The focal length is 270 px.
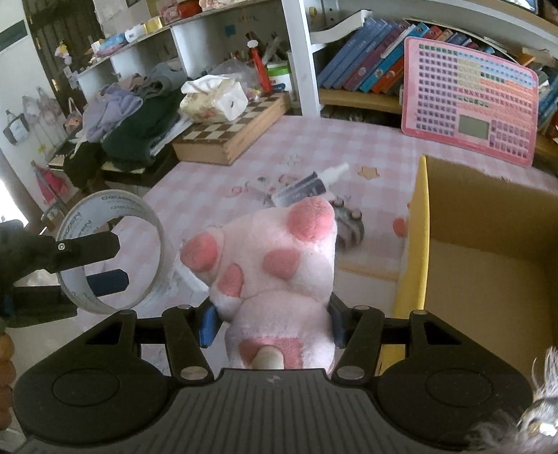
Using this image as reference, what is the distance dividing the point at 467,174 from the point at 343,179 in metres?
0.21

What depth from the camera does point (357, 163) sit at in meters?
0.43

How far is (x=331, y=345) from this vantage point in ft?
0.32

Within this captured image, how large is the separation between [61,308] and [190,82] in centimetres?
51.6

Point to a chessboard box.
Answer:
(230,134)

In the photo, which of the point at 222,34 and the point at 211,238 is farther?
the point at 222,34

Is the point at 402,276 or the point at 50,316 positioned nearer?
the point at 50,316

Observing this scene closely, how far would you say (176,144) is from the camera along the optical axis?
20.23 inches

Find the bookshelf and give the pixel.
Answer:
[370,62]

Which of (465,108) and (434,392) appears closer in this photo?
(434,392)

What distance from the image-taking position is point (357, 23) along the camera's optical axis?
415 millimetres

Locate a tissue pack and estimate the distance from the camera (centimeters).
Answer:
[213,98], 47.9 centimeters

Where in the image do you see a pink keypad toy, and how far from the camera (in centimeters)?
(470, 98), 38.4 centimeters

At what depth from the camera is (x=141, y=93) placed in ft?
1.93

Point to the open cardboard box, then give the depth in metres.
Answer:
(495,265), 0.252 metres

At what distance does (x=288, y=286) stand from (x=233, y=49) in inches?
38.89

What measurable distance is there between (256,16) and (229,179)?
2.171ft

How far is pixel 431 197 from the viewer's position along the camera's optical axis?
0.26 m

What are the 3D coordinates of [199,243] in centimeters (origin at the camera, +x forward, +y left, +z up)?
(10.6, 3.3, -0.7)

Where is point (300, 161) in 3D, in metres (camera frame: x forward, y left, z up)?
(0.463, -0.038, 0.117)

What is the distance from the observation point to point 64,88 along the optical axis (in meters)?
1.42

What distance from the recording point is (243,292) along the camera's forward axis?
0.328 ft
